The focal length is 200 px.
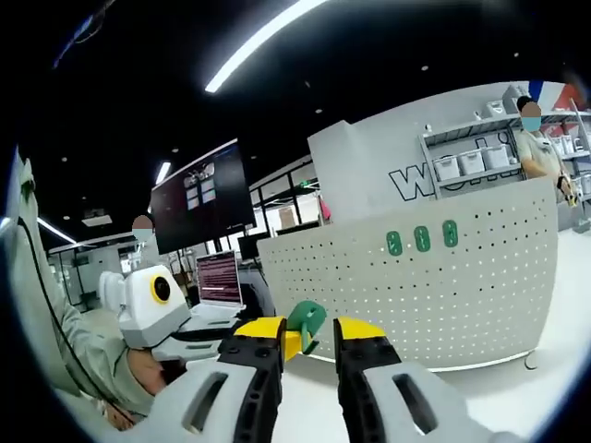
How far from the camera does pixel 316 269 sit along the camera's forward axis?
0.428m

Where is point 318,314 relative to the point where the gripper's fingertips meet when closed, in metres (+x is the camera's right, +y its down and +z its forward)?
(-0.003, 0.010, 0.008)

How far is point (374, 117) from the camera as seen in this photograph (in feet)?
8.257

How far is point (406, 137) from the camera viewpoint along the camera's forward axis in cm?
229.6

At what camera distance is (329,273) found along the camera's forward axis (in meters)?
0.408

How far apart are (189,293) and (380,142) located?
4246mm

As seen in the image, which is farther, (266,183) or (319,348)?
(266,183)

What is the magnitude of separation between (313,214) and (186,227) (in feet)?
10.918

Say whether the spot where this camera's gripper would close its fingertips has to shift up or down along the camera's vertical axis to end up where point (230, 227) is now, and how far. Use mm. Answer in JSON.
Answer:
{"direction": "up", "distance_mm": 53}

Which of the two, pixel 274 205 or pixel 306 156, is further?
pixel 274 205

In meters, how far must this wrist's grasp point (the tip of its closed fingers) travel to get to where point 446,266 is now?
0.261

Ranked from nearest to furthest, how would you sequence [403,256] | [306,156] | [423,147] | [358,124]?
[403,256] < [423,147] < [358,124] < [306,156]

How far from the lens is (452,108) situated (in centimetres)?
177.0

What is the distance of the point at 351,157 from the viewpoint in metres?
2.686

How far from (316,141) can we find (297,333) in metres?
3.208

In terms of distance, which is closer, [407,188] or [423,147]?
[423,147]

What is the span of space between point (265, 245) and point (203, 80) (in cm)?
210.1

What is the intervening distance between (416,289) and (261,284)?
2.457 m

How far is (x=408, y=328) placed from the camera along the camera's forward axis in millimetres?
313

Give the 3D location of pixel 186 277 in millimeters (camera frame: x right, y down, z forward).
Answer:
(-2715, 1131, 3680)

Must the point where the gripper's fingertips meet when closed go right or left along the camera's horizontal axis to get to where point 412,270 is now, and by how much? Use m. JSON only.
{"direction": "right", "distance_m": 0.173}

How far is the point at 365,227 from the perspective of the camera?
0.346 metres

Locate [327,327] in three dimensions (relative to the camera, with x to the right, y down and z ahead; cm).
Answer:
(5.0, 24.6, 43.5)

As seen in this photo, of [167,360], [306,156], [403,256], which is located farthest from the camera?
[306,156]

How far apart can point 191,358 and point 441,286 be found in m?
0.361

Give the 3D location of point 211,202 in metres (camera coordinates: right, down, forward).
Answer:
(-0.366, -0.094, 0.685)

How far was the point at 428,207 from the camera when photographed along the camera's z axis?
27.3cm
